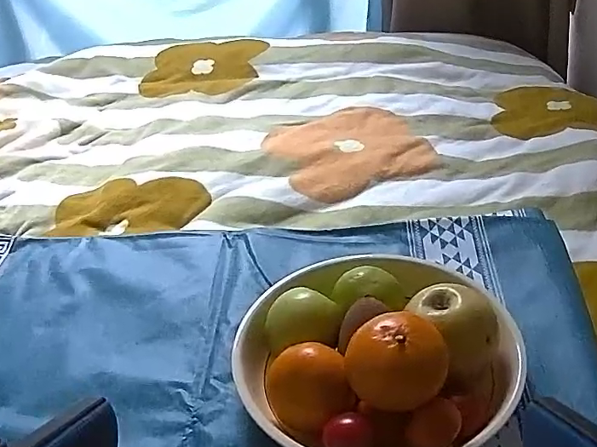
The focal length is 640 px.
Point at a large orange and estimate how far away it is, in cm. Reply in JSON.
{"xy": [398, 353], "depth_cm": 36.4}
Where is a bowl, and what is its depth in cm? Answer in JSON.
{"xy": [256, 399], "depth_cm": 41.0}
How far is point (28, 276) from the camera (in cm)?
56.2
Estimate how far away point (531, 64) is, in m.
1.399
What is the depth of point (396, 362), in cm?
36.4
